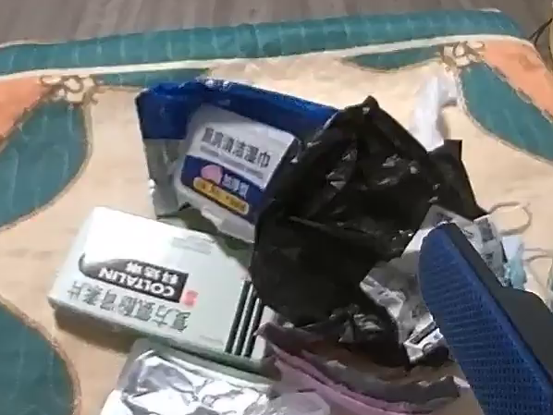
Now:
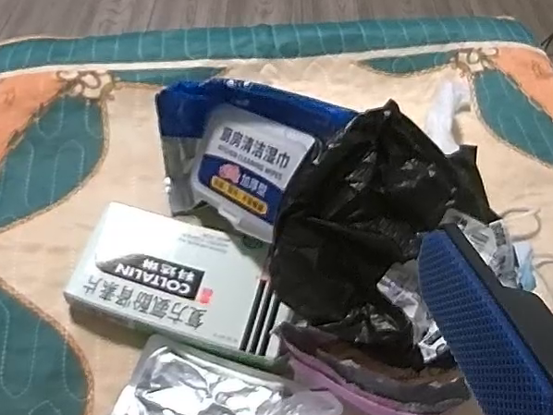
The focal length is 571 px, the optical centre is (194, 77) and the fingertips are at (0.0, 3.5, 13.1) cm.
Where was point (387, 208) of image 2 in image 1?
[369, 206]
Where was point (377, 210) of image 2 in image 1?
[359, 208]
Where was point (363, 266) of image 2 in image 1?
[346, 265]
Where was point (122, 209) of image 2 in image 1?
[106, 212]
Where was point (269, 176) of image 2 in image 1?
[251, 175]
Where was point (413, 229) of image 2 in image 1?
[396, 227]
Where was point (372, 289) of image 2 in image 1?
[355, 288]
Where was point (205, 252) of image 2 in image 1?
[189, 254]
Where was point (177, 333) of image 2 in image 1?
[162, 336]
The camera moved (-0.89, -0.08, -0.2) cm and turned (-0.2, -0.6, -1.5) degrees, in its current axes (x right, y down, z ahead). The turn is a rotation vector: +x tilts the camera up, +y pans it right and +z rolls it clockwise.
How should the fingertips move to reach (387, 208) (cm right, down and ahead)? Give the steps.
In image 1: (369, 206)
Lens distortion: too large to triangulate
Depth ≈ 25.6 cm
Right of the camera ≈ 9.2 cm
Down from the camera ≈ 6.2 cm
From the fingertips = (right, down, depth) - fingertips = (9.2, 6.2, 25.6) - (0.0, 3.5, 13.1) = (9.2, 2.7, 12.5) cm
Between the fingers? no
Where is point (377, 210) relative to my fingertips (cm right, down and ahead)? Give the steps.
In image 1: (359, 208)
Lens distortion: too large to triangulate
Depth ≈ 25.6 cm
Right of the camera ≈ 8.7 cm
Down from the camera ≈ 6.3 cm
From the fingertips = (right, down, depth) - fingertips = (8.7, 6.3, 25.6) - (0.0, 3.5, 13.1) = (8.7, 2.8, 12.5) cm
Between the fingers? no
